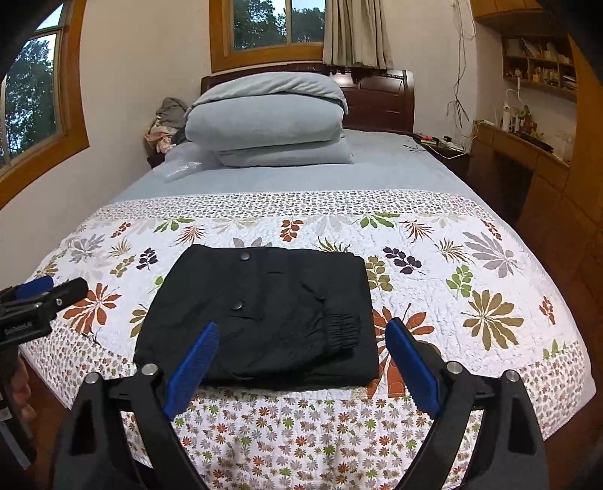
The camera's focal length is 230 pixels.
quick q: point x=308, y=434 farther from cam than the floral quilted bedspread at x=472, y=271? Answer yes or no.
no

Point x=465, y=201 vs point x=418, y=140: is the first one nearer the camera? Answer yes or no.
yes

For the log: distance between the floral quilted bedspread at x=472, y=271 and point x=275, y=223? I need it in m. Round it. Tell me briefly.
About 0.49 m.

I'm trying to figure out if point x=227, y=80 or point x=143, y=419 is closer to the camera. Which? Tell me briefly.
It's point x=143, y=419.

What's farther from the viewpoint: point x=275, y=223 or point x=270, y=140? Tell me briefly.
That's point x=270, y=140.

